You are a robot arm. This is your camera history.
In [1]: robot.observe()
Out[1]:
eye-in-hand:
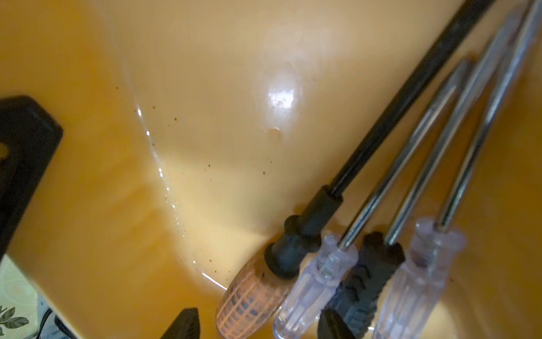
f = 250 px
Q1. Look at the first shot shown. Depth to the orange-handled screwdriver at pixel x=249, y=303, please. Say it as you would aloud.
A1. four inches

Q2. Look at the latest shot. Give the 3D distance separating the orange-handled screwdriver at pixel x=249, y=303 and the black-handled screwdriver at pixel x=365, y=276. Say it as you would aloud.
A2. two inches

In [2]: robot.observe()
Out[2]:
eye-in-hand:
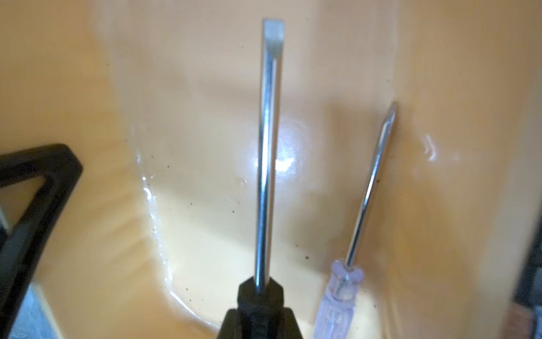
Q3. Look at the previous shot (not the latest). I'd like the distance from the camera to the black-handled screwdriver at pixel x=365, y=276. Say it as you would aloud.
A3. four inches

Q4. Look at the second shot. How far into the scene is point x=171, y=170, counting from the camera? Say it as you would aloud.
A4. six inches

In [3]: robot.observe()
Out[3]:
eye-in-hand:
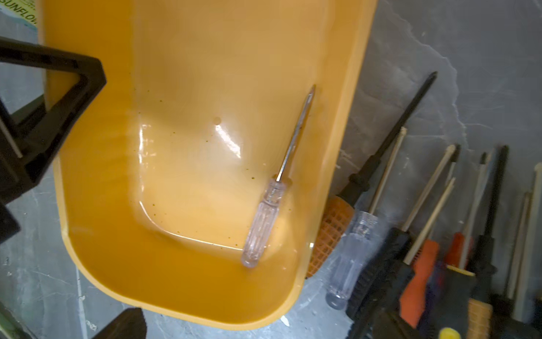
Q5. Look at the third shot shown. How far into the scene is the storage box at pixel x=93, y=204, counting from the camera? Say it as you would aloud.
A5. seven inches

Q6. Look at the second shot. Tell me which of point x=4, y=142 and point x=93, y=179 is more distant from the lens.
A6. point x=93, y=179

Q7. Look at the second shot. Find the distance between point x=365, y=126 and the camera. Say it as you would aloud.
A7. four inches

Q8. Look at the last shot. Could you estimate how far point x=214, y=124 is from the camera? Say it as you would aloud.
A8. eight inches

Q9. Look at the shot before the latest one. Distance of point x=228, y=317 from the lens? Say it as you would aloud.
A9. three inches

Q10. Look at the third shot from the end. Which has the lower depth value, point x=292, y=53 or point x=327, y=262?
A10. point x=292, y=53

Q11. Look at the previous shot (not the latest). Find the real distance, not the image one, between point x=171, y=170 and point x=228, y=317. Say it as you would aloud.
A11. three inches

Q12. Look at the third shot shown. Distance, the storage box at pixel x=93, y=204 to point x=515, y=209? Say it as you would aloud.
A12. twelve inches

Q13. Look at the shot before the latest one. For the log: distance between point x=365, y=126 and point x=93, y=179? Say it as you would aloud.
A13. five inches

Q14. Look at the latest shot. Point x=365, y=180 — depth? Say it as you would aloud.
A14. eight inches

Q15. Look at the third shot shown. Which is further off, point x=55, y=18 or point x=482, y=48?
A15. point x=482, y=48

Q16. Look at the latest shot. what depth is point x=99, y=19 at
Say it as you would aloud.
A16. six inches

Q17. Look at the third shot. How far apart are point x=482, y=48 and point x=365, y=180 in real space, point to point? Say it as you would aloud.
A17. five inches

